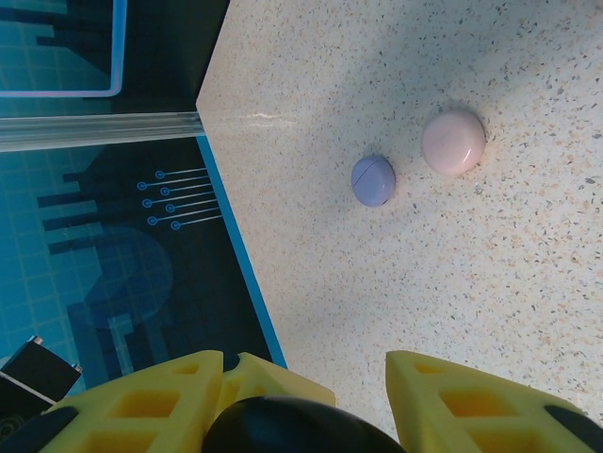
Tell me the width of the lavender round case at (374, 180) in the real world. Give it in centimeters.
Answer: 4.4 cm
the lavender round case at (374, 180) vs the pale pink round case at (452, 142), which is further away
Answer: The lavender round case
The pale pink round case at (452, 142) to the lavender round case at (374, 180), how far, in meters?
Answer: 0.088 m
